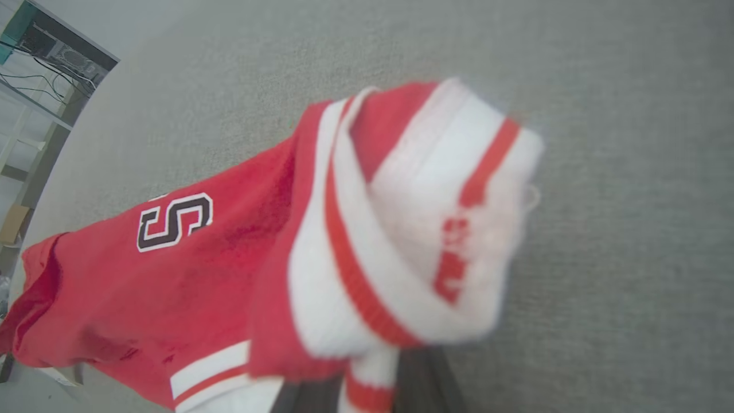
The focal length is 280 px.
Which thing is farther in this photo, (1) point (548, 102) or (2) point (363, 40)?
(2) point (363, 40)

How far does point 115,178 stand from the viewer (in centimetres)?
23.9

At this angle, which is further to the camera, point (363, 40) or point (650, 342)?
point (363, 40)

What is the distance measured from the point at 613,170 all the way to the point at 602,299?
3.8 cm

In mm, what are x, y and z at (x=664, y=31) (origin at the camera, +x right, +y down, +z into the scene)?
(95, -63, 82)

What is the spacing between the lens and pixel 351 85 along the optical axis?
13.5 centimetres

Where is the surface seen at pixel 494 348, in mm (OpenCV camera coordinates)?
(38, 35, 82)

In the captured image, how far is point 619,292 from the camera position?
2.86 inches

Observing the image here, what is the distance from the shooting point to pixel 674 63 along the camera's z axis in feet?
0.259

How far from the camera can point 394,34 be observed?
13.3 centimetres

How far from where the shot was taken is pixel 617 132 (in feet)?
0.267

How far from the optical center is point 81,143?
0.343 m

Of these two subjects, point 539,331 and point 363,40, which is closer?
point 539,331

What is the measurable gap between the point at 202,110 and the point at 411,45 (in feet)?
0.496

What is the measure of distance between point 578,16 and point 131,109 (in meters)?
0.360

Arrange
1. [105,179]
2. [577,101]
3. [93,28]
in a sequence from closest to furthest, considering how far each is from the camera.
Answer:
[577,101] < [105,179] < [93,28]

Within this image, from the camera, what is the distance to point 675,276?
0.224 ft

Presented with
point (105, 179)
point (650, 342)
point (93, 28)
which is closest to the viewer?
point (650, 342)

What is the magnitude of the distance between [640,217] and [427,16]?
0.386ft

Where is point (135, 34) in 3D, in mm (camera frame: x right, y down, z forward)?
(-612, -521, 719)

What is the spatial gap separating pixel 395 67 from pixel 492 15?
1.70 inches

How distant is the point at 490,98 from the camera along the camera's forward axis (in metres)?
0.102
